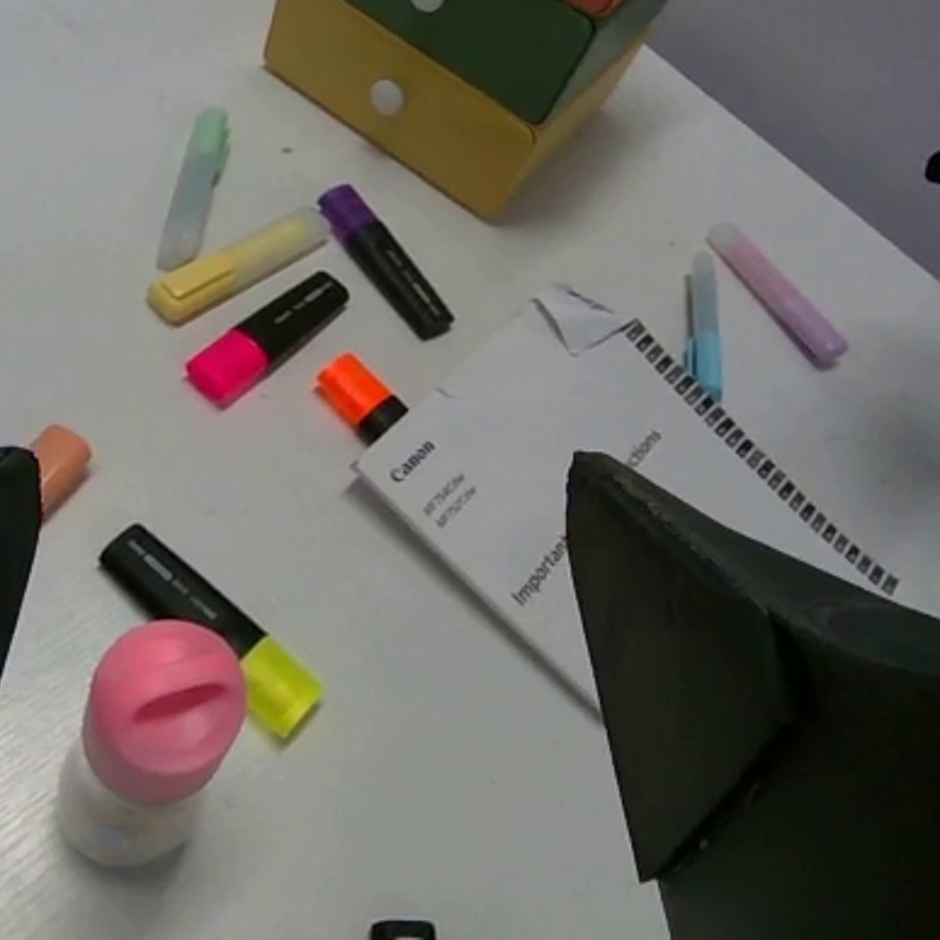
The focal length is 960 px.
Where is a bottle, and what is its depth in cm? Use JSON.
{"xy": [168, 691], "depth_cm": 24.5}
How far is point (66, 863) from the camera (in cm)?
32.9
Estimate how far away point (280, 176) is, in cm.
57.3
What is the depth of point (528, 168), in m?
0.58
